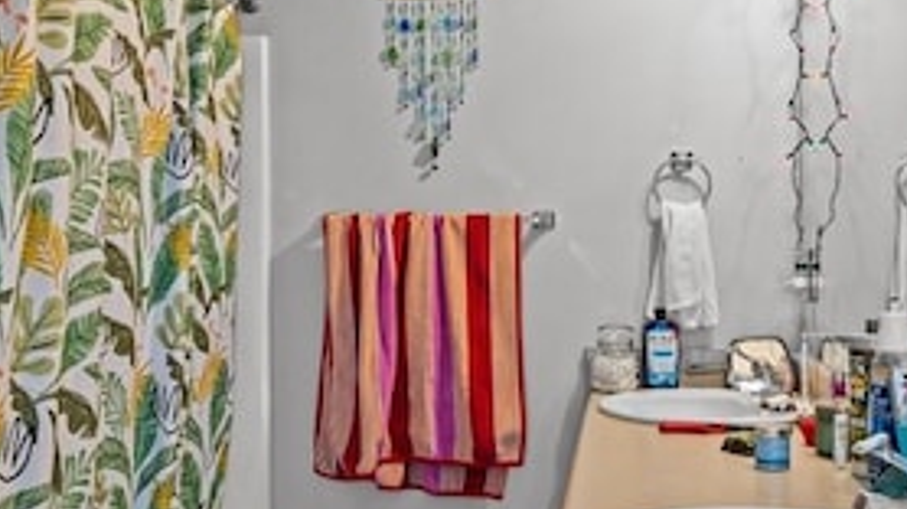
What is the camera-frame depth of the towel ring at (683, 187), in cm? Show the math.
Edges: (694, 153), (653, 218)
True size parallel to the image plane ≈ 20.1 cm
Apparent size = √((694 − 653)² + (218 − 153)²) = 77 px
Focal length ≈ 960 px
Depth = focal length × true size ÷ apparent size = 960 × 20.1 ÷ 77 = 250.6 cm
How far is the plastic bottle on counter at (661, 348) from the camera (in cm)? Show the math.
Edges: (661, 308), (661, 389)
True size parallel to the image plane ≈ 20.2 cm
Apparent size = 389 − 308 = 81 px
Depth = focal length × true size ÷ apparent size = 960 × 20.2 ÷ 81 = 239.4 cm
